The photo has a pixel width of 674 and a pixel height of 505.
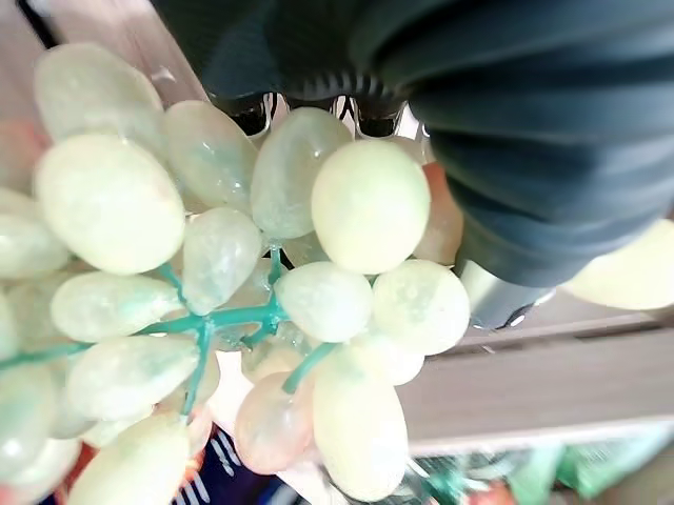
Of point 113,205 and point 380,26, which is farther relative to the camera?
point 113,205

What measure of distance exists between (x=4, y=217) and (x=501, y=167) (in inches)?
4.06

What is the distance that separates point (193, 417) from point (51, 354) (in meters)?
0.039

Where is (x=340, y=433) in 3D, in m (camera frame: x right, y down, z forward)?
(-0.001, 0.040, 0.081)

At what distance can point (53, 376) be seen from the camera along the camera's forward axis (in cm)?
8.2

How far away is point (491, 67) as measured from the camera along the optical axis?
4.0 cm

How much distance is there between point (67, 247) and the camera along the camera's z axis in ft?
0.267

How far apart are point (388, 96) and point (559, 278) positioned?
53 millimetres

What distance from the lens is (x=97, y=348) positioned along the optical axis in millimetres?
80

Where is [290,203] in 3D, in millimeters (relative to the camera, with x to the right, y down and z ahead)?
(-14, -17, 81)

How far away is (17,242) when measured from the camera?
7.5 centimetres

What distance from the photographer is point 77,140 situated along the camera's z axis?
70mm

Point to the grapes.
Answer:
(210,284)

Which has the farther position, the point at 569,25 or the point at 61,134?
the point at 61,134

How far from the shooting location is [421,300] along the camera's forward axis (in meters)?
0.077

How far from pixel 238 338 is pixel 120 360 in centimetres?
2.8

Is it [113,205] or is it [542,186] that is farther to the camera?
[113,205]

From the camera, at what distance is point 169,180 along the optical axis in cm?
7.8
